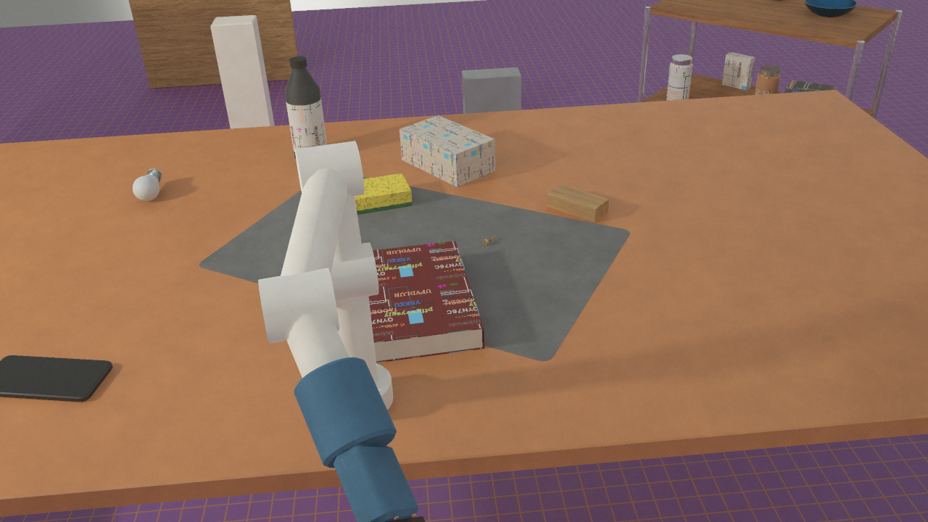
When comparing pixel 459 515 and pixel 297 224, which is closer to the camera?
pixel 297 224

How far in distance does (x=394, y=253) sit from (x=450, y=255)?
82 mm

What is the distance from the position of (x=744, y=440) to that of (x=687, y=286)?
0.288m

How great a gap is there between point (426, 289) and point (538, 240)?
242 mm

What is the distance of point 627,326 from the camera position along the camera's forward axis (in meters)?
1.078

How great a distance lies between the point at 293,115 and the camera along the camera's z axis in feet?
4.912

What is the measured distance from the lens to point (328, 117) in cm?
385.0

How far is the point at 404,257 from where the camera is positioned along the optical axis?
1181 millimetres

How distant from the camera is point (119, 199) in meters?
1.436

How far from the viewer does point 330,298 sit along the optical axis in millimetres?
703

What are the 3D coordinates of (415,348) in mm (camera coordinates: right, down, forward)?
(-60, 109, 1032)

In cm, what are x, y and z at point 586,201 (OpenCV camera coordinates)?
(19.6, -9.6, 132.3)

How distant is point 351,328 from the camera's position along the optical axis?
88.6 centimetres

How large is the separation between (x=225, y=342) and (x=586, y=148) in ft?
2.581

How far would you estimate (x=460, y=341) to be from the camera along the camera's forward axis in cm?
103.8

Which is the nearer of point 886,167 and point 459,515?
point 886,167

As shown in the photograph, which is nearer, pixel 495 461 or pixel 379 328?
pixel 495 461
